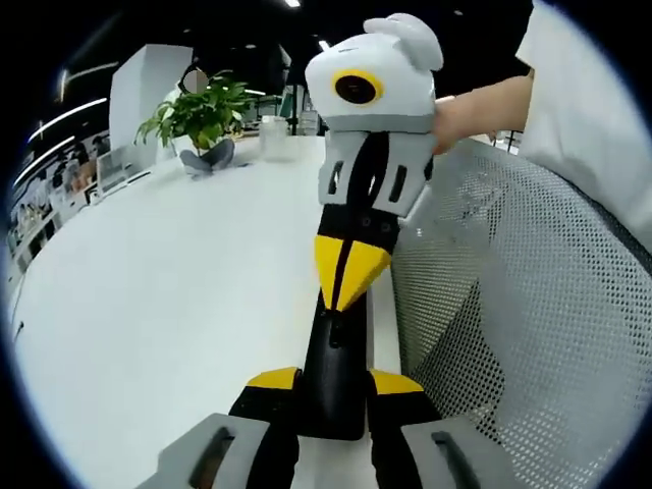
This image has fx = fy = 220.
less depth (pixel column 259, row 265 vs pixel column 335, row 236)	pixel column 335, row 236
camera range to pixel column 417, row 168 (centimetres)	12
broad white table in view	yes
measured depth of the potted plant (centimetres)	40
